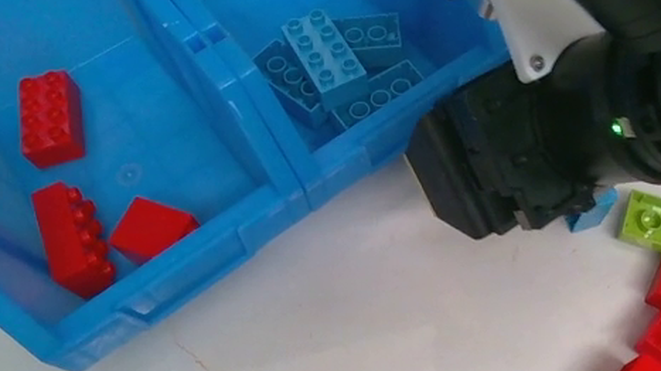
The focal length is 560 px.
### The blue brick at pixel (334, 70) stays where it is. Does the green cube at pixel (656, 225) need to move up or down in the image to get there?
up

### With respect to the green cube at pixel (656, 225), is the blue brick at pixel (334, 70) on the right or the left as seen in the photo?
left

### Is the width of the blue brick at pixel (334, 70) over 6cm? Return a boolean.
false

